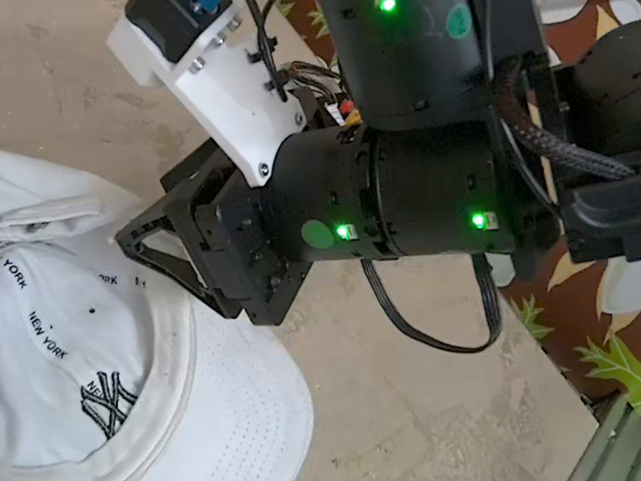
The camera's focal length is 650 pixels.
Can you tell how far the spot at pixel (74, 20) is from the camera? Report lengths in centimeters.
54.8 centimeters

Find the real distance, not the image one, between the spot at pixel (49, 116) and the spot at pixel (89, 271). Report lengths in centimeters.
14.5 centimeters

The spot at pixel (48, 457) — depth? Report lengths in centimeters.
33.1 centimeters

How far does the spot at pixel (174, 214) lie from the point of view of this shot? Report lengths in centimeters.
28.3 centimeters

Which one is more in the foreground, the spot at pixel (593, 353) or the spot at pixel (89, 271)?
the spot at pixel (89, 271)

